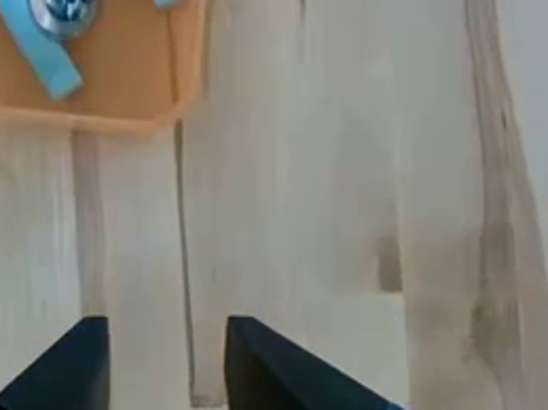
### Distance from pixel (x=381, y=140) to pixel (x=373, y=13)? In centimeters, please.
5.3

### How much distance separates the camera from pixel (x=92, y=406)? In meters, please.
0.074

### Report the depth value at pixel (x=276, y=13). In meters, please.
0.298

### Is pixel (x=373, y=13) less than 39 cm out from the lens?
Yes.

